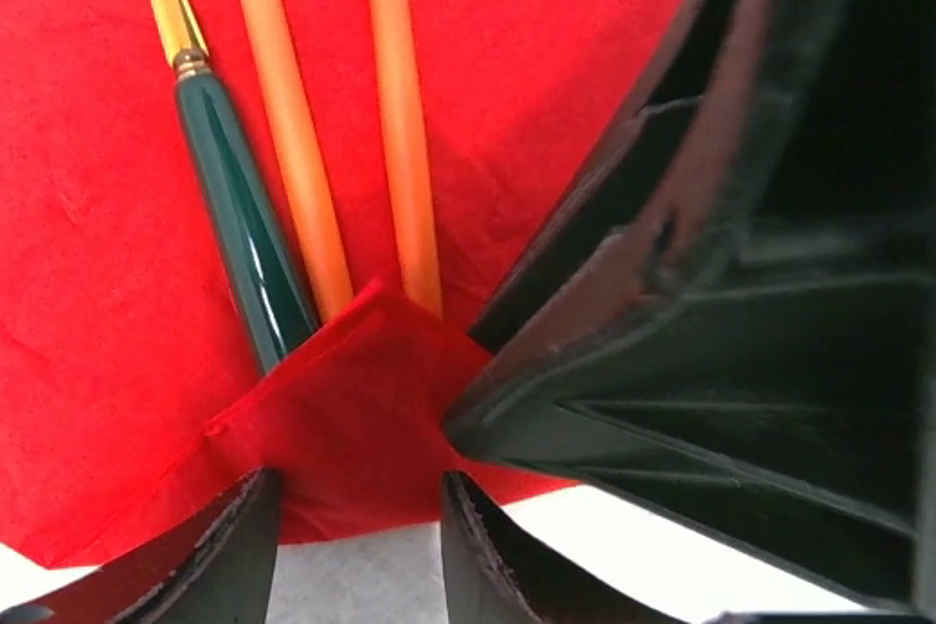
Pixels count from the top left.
Relative to the teal handle, is the camera's pointing error a leftward one?

no

If something struck the teal handle on its left as seen in the photo, would the teal handle move toward the edge or the middle of the frame?

the middle

Which image direction, left or right, takes a centred tool toward the red napkin at pixel (x=35, y=362)?

left

In a NumPy image array indexed as img[row, col] with row 0 at the top, is the row index of the gold shaft smaller than that of the teal handle?

yes

If y increases upward from the bottom of the image, is the y of the gold shaft minus the y of the teal handle positive or negative?

positive

